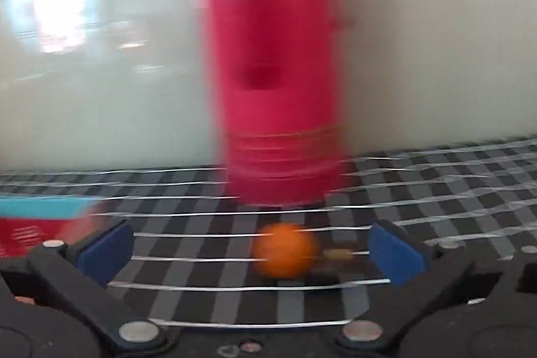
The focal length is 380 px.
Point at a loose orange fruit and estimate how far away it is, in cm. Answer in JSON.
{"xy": [284, 249], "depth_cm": 26.1}
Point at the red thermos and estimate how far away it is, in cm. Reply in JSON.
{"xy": [276, 33], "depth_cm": 33.1}
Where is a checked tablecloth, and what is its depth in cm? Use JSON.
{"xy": [515, 211], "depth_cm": 29.7}
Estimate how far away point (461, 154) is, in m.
0.436
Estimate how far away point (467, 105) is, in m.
0.475
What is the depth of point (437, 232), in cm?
29.6
